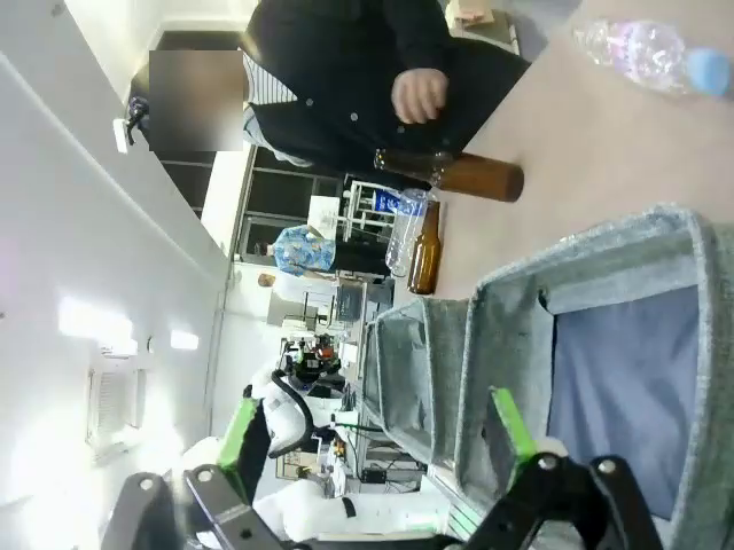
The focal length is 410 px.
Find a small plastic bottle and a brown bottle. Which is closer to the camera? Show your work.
Small plastic bottle: pixel (646, 50), depth: about 21.3 cm
Brown bottle: pixel (470, 174), depth: about 49.5 cm
Comparison: 21.3 < 49.5
Closer to the camera: small plastic bottle
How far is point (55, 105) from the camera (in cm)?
168.4
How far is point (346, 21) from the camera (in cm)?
66.2
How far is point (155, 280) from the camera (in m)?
3.493
